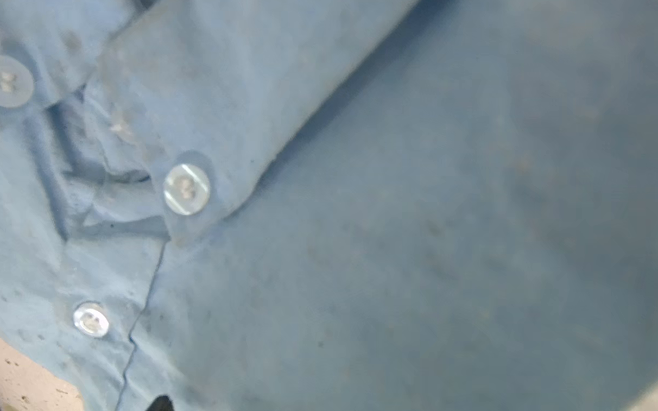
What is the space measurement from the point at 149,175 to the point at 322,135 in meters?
0.044

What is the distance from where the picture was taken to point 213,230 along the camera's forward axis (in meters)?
0.089

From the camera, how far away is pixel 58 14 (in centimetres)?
7.3

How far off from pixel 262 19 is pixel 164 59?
2.3 cm

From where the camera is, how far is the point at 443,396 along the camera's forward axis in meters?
0.078

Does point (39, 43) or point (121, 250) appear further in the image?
point (121, 250)

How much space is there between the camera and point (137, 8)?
7.2 centimetres

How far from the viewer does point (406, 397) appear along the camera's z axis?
3.17 inches

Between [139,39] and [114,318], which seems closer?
[139,39]

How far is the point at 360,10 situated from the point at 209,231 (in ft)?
0.188

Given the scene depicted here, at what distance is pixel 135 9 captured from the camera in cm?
7.2

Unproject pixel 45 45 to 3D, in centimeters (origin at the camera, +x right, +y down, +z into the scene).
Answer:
(-6.6, -3.5, 7.6)

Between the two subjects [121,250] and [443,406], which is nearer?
[443,406]

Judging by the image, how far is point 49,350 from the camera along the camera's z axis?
0.133 metres

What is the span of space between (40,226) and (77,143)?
0.099ft

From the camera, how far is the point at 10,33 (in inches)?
2.94

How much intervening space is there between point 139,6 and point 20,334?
13.6 centimetres

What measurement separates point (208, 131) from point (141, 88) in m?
0.017

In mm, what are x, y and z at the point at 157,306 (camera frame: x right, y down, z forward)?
(-52, 28, 102)

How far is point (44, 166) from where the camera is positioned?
0.296 ft

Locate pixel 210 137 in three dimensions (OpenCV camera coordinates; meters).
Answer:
(-0.026, -0.014, 0.077)
